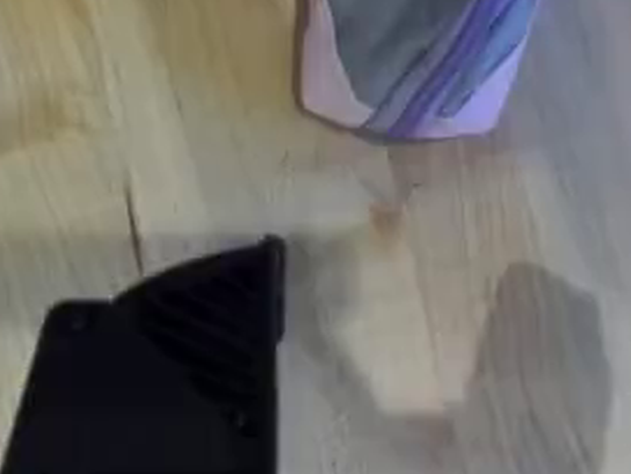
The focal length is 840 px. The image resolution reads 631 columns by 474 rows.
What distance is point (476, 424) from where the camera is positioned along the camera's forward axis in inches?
11.27

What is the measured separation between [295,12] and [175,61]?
4.6cm

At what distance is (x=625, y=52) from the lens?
314 millimetres

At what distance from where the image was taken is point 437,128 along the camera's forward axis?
0.28m

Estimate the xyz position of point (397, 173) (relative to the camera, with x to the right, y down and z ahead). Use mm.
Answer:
(28, -22, 294)

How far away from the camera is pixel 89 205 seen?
0.28 metres

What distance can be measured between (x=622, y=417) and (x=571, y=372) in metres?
0.02

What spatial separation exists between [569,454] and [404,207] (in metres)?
0.10

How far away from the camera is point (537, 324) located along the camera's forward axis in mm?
294

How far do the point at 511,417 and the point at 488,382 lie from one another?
1.4 centimetres

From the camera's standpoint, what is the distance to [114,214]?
0.908ft

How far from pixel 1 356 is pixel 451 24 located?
0.558ft

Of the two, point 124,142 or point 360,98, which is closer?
point 360,98

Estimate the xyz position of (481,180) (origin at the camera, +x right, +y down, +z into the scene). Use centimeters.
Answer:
(5.8, -2.0, 29.8)

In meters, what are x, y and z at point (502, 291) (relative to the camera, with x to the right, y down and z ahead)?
(0.064, 0.019, 0.294)

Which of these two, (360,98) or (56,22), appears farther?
(56,22)

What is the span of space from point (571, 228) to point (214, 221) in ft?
0.41

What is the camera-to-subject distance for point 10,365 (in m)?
0.27

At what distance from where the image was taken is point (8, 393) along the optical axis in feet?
0.87

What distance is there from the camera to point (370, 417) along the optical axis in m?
0.28
